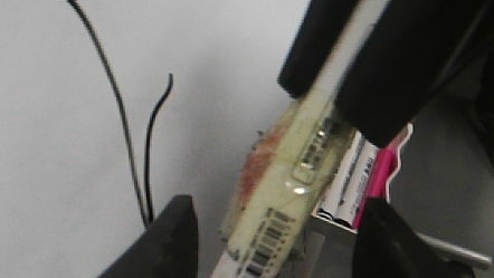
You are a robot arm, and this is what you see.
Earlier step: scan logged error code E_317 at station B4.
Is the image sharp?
No, it looks rather soft and grainy.
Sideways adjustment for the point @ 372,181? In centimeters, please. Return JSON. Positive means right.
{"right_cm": 9.1}
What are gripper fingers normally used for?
They are used to grasp and hold objects.
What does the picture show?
Black gripper parts surround a pale strip-like item with dark printed markings, with a pink-and-white object behind it and two thin dark wires on a pale surface.
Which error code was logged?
The logged error code was E_317.
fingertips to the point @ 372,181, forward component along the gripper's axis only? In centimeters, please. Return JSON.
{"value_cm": 33.9}
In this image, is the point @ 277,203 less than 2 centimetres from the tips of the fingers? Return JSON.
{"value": false}
